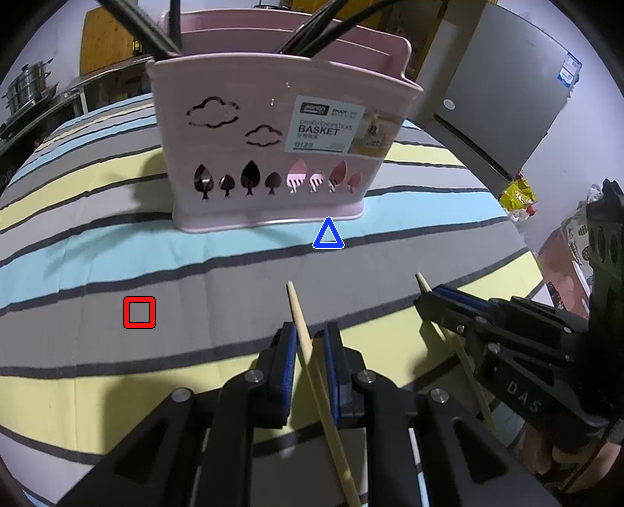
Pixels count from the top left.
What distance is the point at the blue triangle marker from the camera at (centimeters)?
16.4 cm
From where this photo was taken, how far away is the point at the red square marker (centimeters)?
10.7 cm
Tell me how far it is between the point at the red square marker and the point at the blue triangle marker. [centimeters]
13.1 cm
